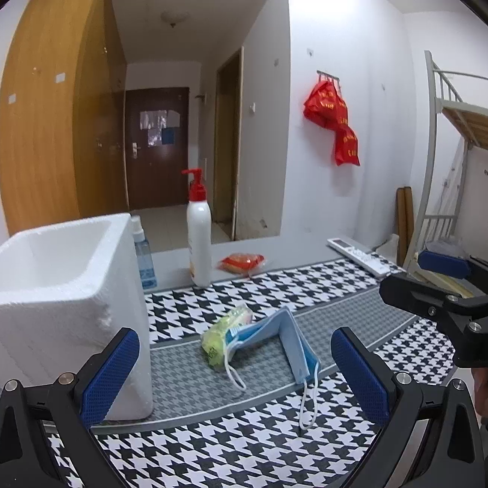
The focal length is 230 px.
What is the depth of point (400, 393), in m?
0.055
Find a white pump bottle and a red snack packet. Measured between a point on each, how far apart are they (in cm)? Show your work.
White pump bottle: at (199, 240), depth ≈ 36.3 cm
Red snack packet: at (241, 261), depth ≈ 44.9 cm
Gap across the image ≈ 7.8 cm
Depth gap = 44.9 - 36.3 = 8.6 cm
Total distance = √(gap across the image² + depth gap²) = √(7.8² + 8.6²) = 11.6 cm
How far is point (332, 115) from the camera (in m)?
1.130
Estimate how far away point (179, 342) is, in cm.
29.0
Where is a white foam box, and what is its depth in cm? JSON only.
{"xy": [44, 293], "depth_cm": 10.7}
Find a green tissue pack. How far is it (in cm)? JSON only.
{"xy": [223, 330], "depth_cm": 26.6}
